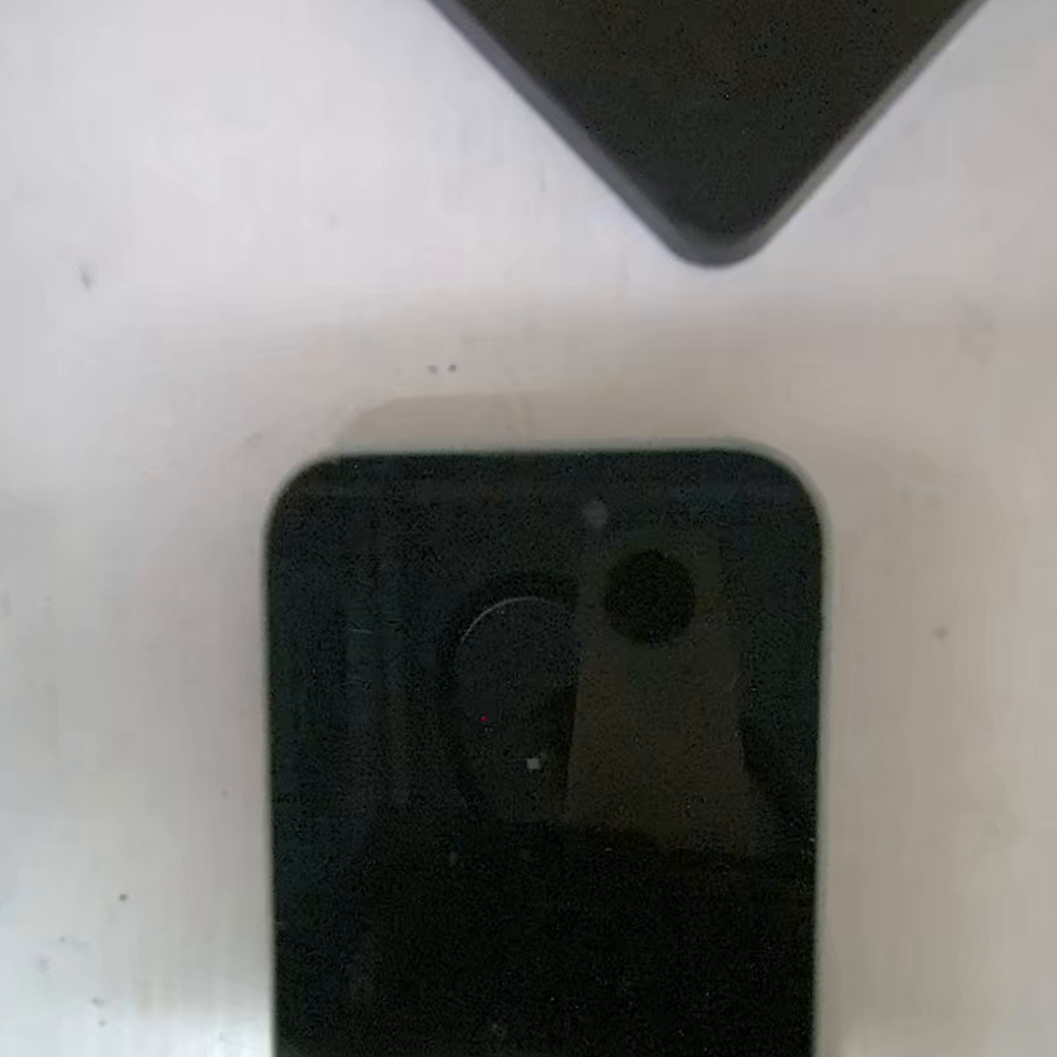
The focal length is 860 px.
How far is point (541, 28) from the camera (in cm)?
10.7
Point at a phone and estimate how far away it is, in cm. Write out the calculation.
Position in the image: (543, 629)
Edges: (275, 947), (813, 947)
Apparent span = 813 - 275 = 538 px
Physical span ≈ 7.1 cm
Depth = focal length * physical span / apparent span = 860 * 7.1 / 538 = 11.3 cm
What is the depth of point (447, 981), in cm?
11.4
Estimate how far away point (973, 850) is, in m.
0.11
